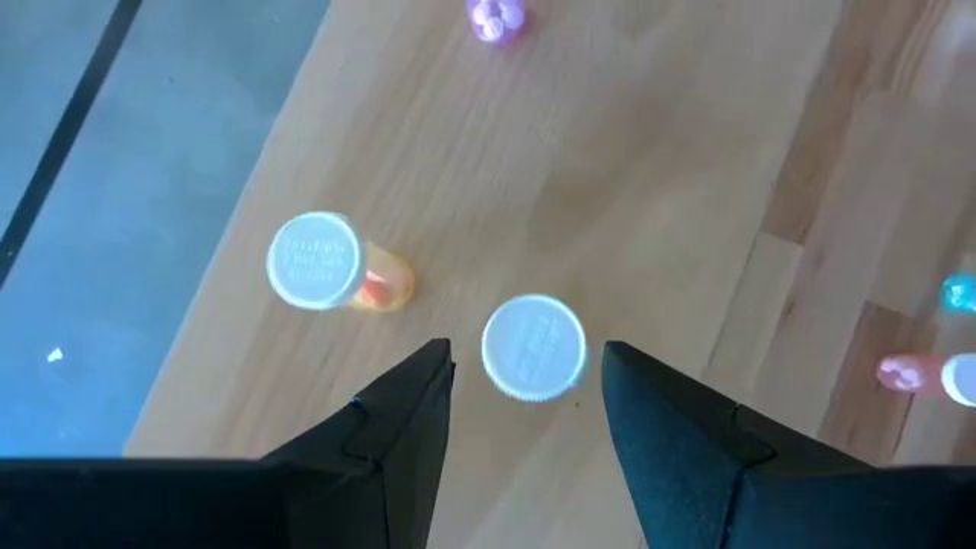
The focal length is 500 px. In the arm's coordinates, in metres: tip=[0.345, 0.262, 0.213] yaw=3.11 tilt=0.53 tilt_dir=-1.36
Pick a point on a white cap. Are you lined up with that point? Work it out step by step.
White cap: pixel (534, 337)
Where the gripper would land: (540, 364)
Gap right in the image: about -0.001 m
Gap up in the image: about 0.007 m
Image right, in the arm's axes = (cos(yaw), sin(yaw)) = (cos(3.11), sin(3.11)) = (-1.000, 0.032)
Image up, in the arm's axes = (-sin(yaw), cos(yaw)) = (-0.032, -1.000)
Move = gap right * image right + gap up * image up = -0.001 * (-1.000, 0.032) + 0.007 * (-0.032, -1.000) = (0.001, -0.007) m
Goal = tip + move = (0.345, 0.262) + (0.001, -0.007) = (0.346, 0.255) m
Distance to move = sqrt(0.001^2 + (-0.007)^2) = 0.007 m
Lined up (within 0.02 m)? 0.007 < 0.02, so yes
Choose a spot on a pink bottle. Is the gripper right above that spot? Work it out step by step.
Pink bottle: pixel (923, 374)
Where the gripper would land: (540, 364)
Gap right in the image: about 0.218 m
Gap up in the image: about -0.009 m
Image right, in the arm's axes = (cos(yaw), sin(yaw)) = (cos(3.11), sin(3.11)) = (-1.000, 0.032)
Image up, in the arm's axes = (-sin(yaw), cos(yaw)) = (-0.032, -1.000)
Move = gap right * image right + gap up * image up = 0.218 * (-1.000, 0.032) + (-0.009) * (-0.032, -1.000) = (-0.218, 0.016) m
Goal = tip + move = (0.345, 0.262) + (-0.218, 0.016) = (0.127, 0.278) m
Distance to move = sqrt((-0.218)^2 + 0.016^2) = 0.219 m
Lined up (within 0.02 m)? 0.219 >= 0.02, so no
